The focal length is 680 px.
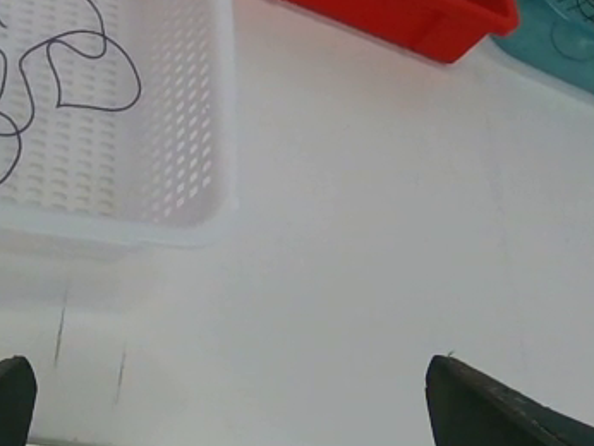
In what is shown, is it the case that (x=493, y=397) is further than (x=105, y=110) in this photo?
No

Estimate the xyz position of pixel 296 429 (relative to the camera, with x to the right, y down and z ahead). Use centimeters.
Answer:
(-0.3, 14.3, 44.7)

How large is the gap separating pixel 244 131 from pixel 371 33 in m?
0.211

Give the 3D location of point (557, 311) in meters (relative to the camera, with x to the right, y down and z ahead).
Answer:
(0.238, 0.083, 0.633)

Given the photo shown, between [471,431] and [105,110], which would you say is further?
[105,110]

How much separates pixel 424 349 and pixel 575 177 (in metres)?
0.325

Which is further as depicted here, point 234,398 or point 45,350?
point 234,398

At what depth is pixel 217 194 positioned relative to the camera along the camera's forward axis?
1.230ft

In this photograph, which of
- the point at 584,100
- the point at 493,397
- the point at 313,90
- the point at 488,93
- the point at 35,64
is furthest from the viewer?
the point at 584,100

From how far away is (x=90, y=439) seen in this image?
0.377 meters

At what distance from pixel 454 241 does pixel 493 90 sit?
22.5 centimetres

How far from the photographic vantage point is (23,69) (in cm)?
46.7

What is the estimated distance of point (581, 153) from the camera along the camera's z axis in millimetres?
776

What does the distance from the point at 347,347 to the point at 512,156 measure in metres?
0.321

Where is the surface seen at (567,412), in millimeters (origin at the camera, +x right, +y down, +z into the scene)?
(231, 164, 580)

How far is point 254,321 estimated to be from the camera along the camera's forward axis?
1.544 ft

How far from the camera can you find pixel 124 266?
44.2cm

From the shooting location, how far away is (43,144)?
0.448 meters

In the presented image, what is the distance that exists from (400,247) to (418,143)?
124mm

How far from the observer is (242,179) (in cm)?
52.7

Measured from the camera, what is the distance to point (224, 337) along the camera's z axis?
1.485 ft

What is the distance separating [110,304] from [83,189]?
0.275 ft

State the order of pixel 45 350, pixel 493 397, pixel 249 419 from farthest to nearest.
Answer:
pixel 249 419 → pixel 45 350 → pixel 493 397
